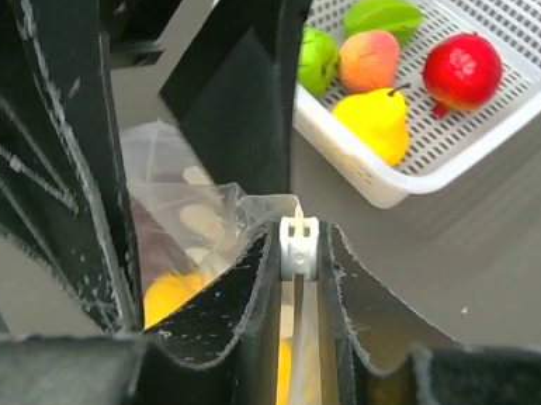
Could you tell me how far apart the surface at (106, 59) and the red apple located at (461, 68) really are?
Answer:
17.8 inches
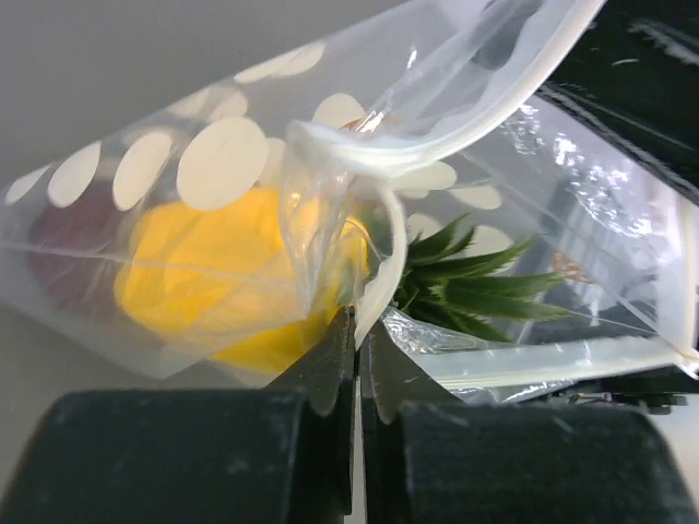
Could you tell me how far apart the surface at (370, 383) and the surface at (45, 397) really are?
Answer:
9.0 inches
